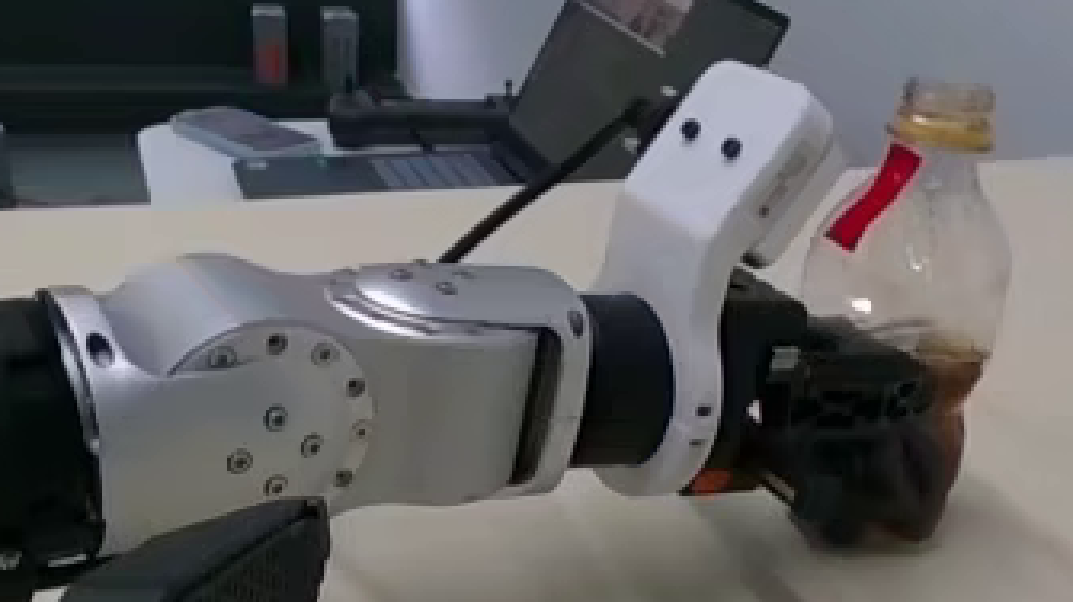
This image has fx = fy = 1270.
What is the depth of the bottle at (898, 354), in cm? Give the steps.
Physical size ≈ 14.7 cm
Opposite edges: (878, 540), (928, 82)
Size in the image = √((928 − 878)² + (540 − 82)²) = 461 px
Depth = focal length × physical size ÷ size in the image = 1270 × 14.7 ÷ 461 = 40.5 cm
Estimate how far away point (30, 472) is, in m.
0.248
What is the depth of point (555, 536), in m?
0.404
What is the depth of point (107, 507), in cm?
25.5
